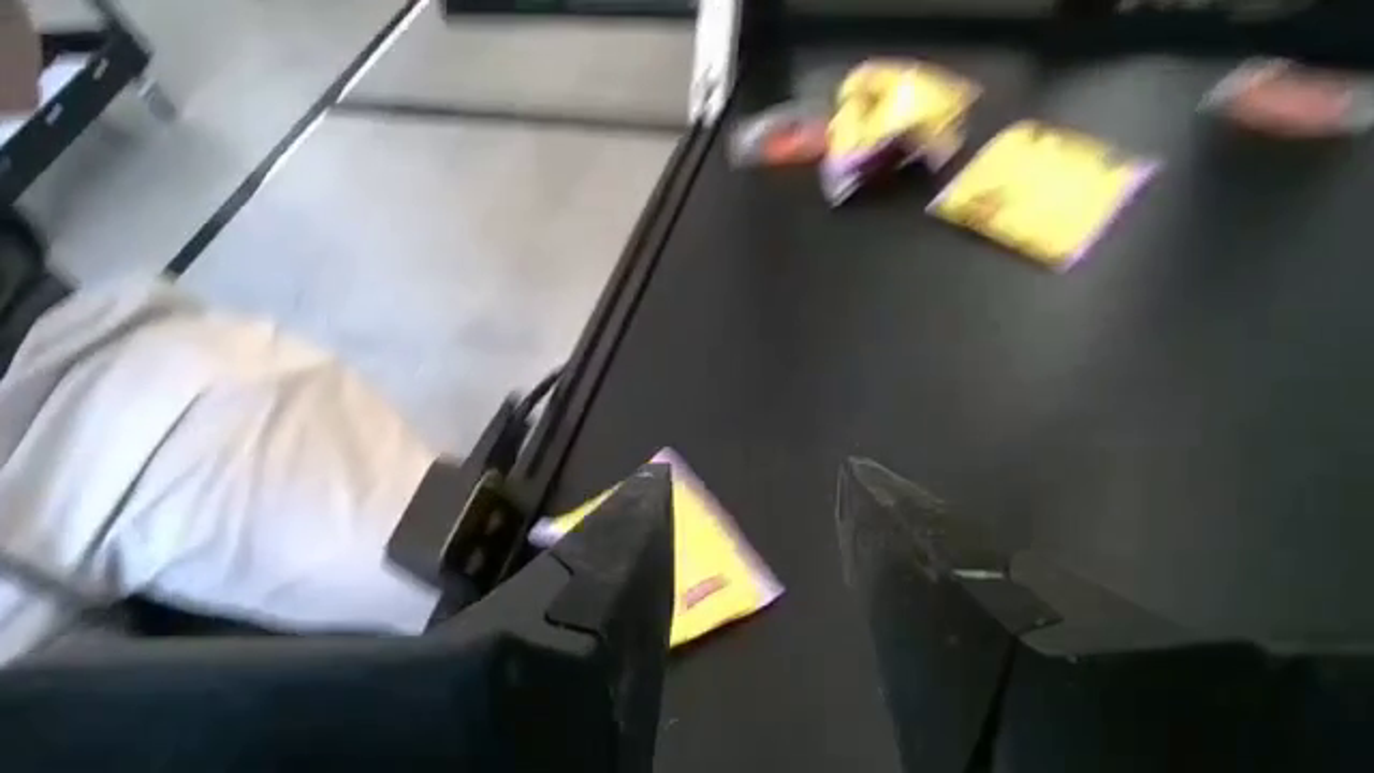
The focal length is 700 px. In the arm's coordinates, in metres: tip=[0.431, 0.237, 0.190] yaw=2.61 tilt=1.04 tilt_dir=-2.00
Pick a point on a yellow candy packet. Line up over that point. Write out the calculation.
Yellow candy packet: pixel (1046, 183)
Spot straight below the gripper: (802, 743)
Offset right in the picture ~ 0.159 m
Offset up in the picture ~ 0.265 m
Picture right, in the arm's axes = (cos(yaw), sin(yaw)) = (cos(2.61), sin(2.61)) = (-0.862, 0.507)
Picture up, in the arm's axes = (-sin(yaw), cos(yaw)) = (-0.507, -0.862)
Move = offset right * picture right + offset up * picture up = 0.159 * (-0.862, 0.507) + 0.265 * (-0.507, -0.862) = (-0.271, -0.148) m
Target = tip + move = (0.431, 0.237) + (-0.271, -0.148) = (0.160, 0.089) m
Length of the move = sqrt((-0.271)**2 + (-0.148)**2) = 0.309 m
Already lined up (within 0.02 m)? 0.309 >= 0.02, so no
